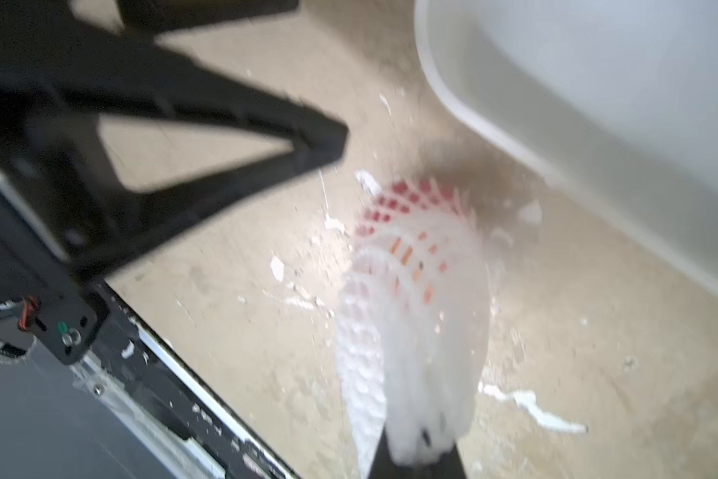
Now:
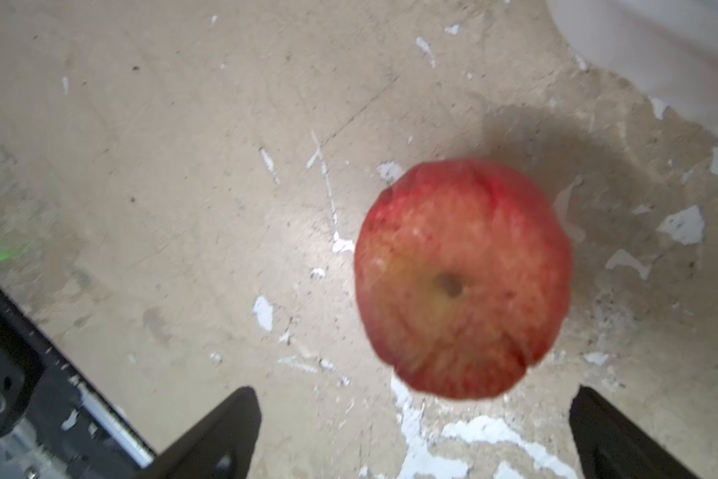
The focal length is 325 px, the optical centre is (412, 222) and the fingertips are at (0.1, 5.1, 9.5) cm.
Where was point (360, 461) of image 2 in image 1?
[341, 369]
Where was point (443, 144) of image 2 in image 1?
[395, 160]
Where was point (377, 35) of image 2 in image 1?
[355, 91]
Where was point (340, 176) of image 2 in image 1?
[330, 178]
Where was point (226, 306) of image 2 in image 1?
[250, 264]
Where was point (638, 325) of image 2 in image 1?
[508, 273]
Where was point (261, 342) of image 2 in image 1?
[275, 288]
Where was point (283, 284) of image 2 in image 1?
[291, 248]
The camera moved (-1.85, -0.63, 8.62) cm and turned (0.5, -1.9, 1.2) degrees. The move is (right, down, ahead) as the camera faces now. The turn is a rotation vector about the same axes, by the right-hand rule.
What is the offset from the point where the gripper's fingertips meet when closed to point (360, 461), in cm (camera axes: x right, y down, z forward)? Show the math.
In image 1: (341, 369)
Lens distortion: small
With the camera's turn undone = (341, 369) rotated by (-0.5, 1.9, -1.2) degrees = (355, 373)
Shift in y = 373 - 461 = -88 px
Pixels from centre = 373 - 222 = 151 px
Depth = (focal length · move down - pixels from centre · move ahead) / shift = (325 · (-0.63) - 151 · 8.62) / (-88) = (-204.75 - 1301.62) / (-88) = -1506.37 / (-88) = 17.1 cm
Right of the camera ≈ -2.7 cm
Down from the camera ≈ 11.8 cm
From the fingertips = (right, down, depth) - fingertips = (-2.7, 11.8, 17.1) - (0.1, 5.1, 9.5) = (-2.8, 6.7, 7.6) cm
Between the fingers? no
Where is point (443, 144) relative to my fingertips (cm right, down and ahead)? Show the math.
In image 1: (395, 160)
Lens distortion: small
With the camera's turn undone = (395, 160) rotated by (-0.5, 1.9, -1.2) degrees = (405, 163)
Shift in x = 405 - 443 = -38 px
Pixels from centre = 405 - 412 = -7 px
Depth = (focal length · move right - pixels from centre · move ahead) / shift = (325 · (-1.85) - (-7) · 8.62) / (-38) = (-601.25 - (-60.34)) / (-38) = -540.91 / (-38) = 14.2 cm
Right of the camera ≈ 1.3 cm
Down from the camera ≈ -3.2 cm
From the fingertips = (right, down, depth) - fingertips = (1.3, -3.2, 14.2) - (0.1, 5.1, 9.5) = (1.2, -8.3, 4.7) cm
Between the fingers? no
